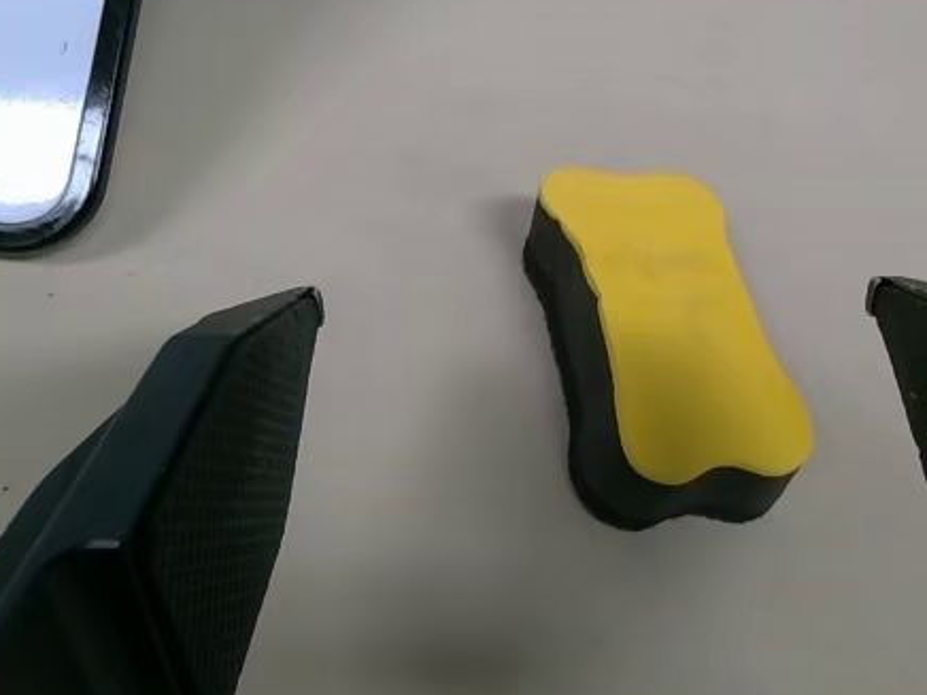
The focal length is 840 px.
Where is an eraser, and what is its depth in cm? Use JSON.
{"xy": [662, 347], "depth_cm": 13.7}
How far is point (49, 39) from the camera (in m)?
0.149
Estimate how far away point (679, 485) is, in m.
0.121
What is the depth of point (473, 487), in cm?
13.3
